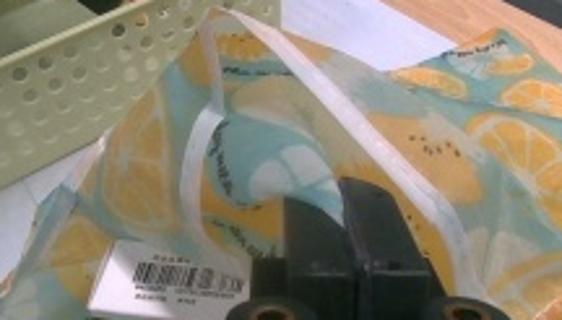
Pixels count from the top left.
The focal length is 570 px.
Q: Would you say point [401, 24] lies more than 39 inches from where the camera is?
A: no
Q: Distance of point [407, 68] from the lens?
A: 15 inches
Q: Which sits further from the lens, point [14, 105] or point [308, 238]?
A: point [14, 105]
